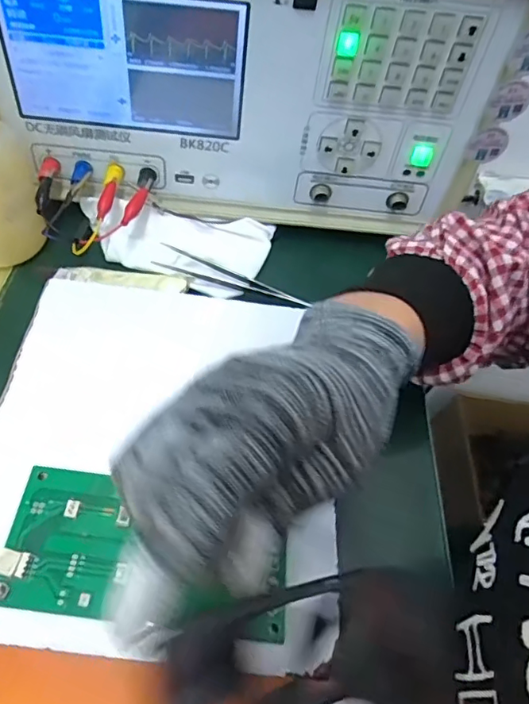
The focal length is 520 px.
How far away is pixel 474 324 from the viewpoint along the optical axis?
28.8 cm

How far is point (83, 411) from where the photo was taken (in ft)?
1.05

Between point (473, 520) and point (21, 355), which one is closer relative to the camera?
point (21, 355)

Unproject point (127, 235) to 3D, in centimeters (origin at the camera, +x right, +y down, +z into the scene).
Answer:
(-10.3, -8.8, 38.1)

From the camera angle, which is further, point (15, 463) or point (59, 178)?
point (59, 178)

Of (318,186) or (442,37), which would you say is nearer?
(442,37)

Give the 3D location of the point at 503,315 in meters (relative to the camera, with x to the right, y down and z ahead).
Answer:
(0.130, -0.021, 0.294)

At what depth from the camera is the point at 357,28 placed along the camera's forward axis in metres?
0.30

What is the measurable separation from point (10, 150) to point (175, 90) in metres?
0.12

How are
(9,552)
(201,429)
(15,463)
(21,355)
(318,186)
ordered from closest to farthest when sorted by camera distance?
(201,429)
(9,552)
(15,463)
(21,355)
(318,186)

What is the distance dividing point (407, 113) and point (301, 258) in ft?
0.41

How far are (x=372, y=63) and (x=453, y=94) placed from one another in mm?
56

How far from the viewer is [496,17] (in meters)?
0.29

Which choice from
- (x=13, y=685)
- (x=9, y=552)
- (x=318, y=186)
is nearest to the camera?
(x=13, y=685)

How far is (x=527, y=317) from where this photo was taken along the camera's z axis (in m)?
0.32

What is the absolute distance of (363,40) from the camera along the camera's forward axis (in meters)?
0.31

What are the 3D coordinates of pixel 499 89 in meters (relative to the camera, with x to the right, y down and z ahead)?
(0.143, -0.161, 0.318)

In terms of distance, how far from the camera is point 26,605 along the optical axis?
24.0 centimetres

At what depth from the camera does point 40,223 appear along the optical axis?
1.173ft

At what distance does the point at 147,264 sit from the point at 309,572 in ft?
0.76

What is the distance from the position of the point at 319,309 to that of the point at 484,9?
0.667 feet

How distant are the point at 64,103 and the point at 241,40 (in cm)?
13.2

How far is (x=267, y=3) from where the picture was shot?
0.29m
